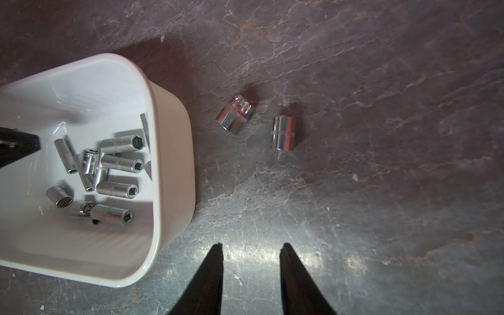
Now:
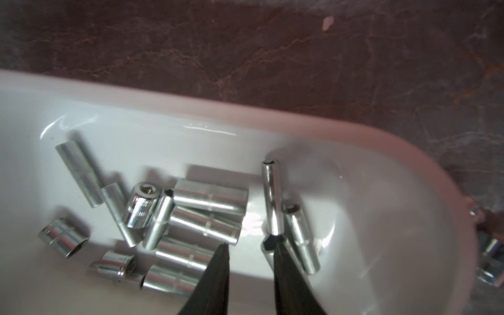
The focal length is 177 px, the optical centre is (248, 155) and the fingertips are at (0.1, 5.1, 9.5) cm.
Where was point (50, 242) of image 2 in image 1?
[50, 197]
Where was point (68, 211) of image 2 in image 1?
[64, 182]
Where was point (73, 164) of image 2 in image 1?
[60, 149]
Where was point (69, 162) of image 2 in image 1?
[58, 149]
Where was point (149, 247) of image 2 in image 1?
[95, 188]
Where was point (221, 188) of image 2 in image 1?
[123, 138]
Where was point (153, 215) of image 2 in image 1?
[96, 165]
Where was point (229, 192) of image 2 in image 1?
[126, 139]
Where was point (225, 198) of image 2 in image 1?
[121, 141]
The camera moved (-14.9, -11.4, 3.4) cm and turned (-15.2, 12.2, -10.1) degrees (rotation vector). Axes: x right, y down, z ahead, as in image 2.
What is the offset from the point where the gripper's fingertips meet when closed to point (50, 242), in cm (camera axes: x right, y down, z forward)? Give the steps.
Match in image 1: (50, 197)
Lens distortion: small
With the camera's turn undone = (50, 197) rotated by (15.2, -12.2, 10.1) degrees = (-64, 104)
Disparity in y = 104 - 242 = -138 px
Pixels from centre = 104 - 155 = -51 px
Depth = (focal length * move down - pixels from centre * move ahead) / disparity = (177 * (-11.4) - (-51) * 3.4) / (-138) = (-2017.8 - (-173.4)) / (-138) = -1844.4 / (-138) = 13.4 cm
Right of the camera ≈ -15.1 cm
Down from the camera ≈ 6.2 cm
From the fingertips = (right, down, depth) - fingertips = (-15.1, 6.2, 13.4) - (0.1, 5.1, 9.5) = (-15.2, 1.1, 3.9) cm
Between the fingers? no
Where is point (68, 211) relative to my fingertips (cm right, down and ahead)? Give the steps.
Match in image 1: (64, 182)
Lens distortion: small
With the camera's turn undone = (64, 182) rotated by (15.2, -12.2, 10.1) degrees = (-43, 87)
Disparity in y = 87 - 211 = -124 px
Pixels from centre = 87 - 155 = -68 px
Depth = (focal length * move down - pixels from centre * move ahead) / disparity = (177 * (-11.4) - (-68) * 3.4) / (-124) = (-2017.8 - (-231.2)) / (-124) = -1786.6 / (-124) = 14.4 cm
Right of the camera ≈ -14.7 cm
Down from the camera ≈ 4.3 cm
From the fingertips = (right, down, depth) - fingertips = (-14.7, 4.3, 14.4) - (0.1, 5.1, 9.5) = (-14.8, -0.8, 4.9) cm
Between the fingers? no
